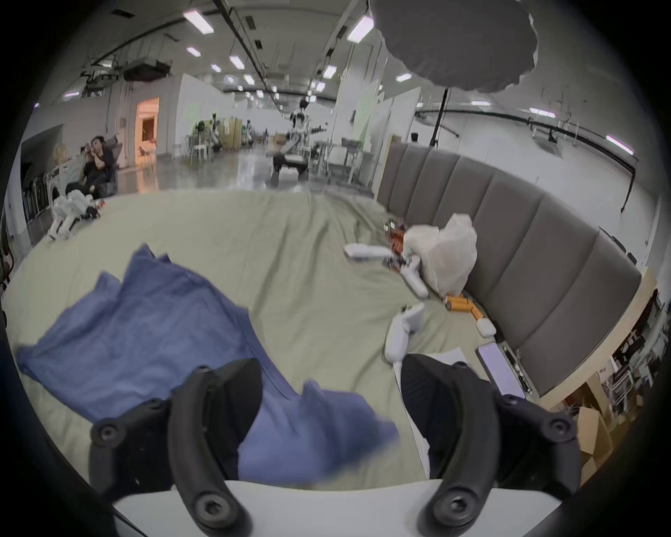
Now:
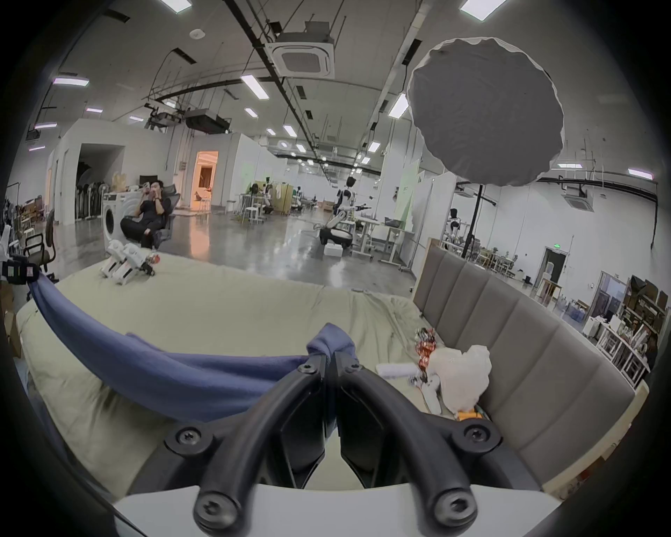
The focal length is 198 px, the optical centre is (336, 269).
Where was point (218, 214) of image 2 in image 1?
[164, 161]
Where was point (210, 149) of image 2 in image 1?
[151, 98]
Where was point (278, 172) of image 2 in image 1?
[225, 109]
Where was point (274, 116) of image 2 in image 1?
[220, 50]
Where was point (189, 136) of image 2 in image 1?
[128, 90]
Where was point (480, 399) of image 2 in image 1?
[469, 281]
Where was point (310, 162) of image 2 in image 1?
[260, 93]
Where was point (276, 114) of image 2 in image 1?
[222, 48]
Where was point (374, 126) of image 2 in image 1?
[330, 52]
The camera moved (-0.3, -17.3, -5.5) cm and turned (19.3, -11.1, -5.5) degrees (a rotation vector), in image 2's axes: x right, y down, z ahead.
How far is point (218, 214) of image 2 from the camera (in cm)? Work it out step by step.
Match in image 1: (164, 161)
Lens distortion: too large to triangulate
Depth by eye ≈ 564.2 cm
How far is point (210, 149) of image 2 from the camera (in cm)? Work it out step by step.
Match in image 1: (151, 98)
Lens distortion: too large to triangulate
Depth by eye ≈ 527.3 cm
